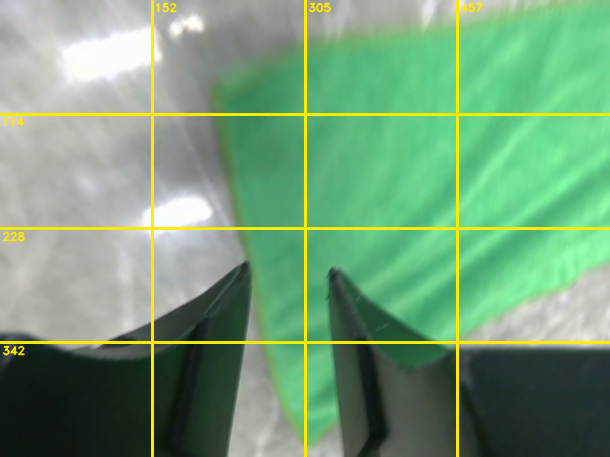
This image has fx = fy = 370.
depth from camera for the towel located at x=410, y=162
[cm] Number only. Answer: 23.4
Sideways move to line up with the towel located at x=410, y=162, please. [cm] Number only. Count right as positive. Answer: +7.2
